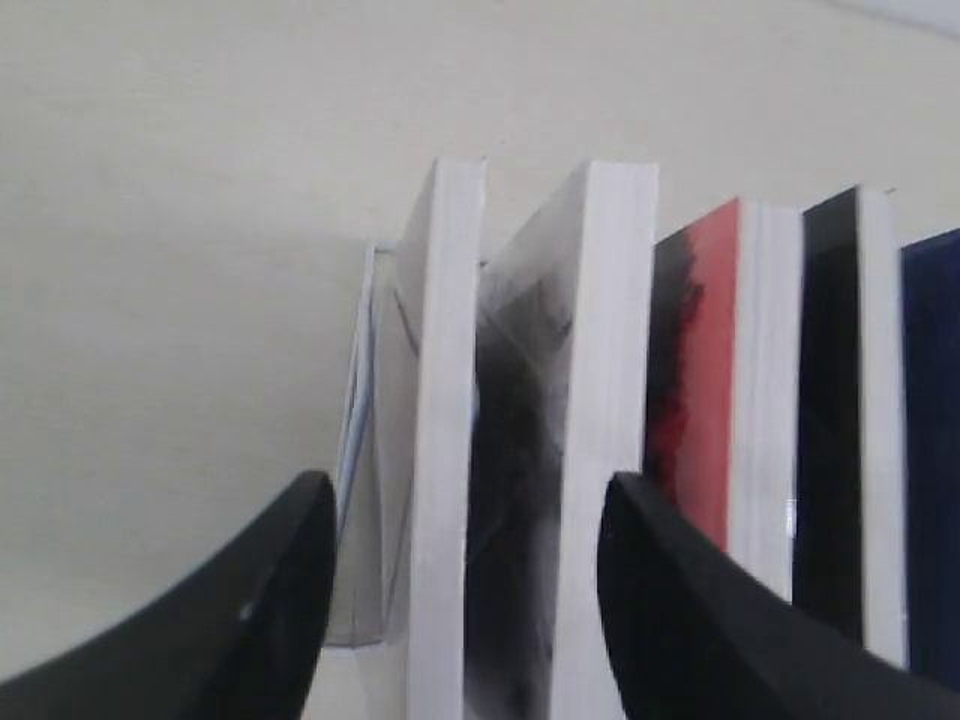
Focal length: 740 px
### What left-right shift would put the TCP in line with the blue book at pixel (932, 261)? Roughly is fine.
Right by 12 cm

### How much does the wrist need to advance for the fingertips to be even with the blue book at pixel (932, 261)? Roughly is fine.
9 cm

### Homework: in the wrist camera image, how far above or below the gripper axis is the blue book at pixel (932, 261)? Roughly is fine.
Up by 2 cm

